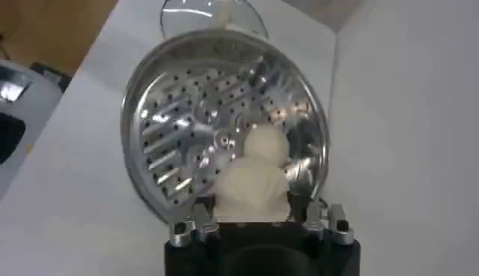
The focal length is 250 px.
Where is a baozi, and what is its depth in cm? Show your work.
Location: (251, 189)
Endpoints: (214, 189), (287, 189)
Size in the image = 287 - 214 = 73 px
True size ~ 6.2 cm
Distance from the camera = focal length * true size / size in the image = 250 * 6.2 / 73 = 21.2 cm
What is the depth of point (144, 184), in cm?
31.9
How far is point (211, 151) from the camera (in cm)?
37.4
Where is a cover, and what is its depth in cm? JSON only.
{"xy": [213, 13], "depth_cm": 63.2}
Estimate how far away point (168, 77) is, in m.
0.382
